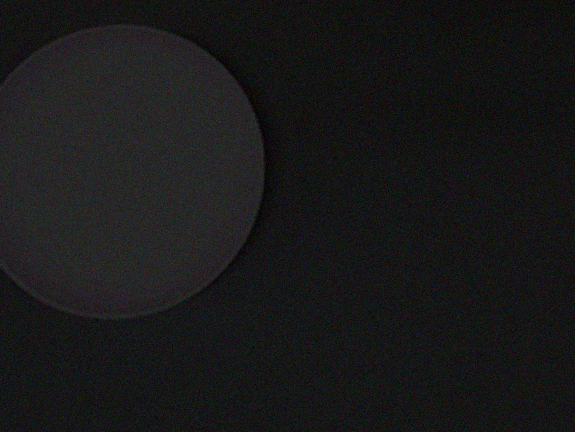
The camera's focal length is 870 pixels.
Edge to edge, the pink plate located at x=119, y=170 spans 19.9 cm.
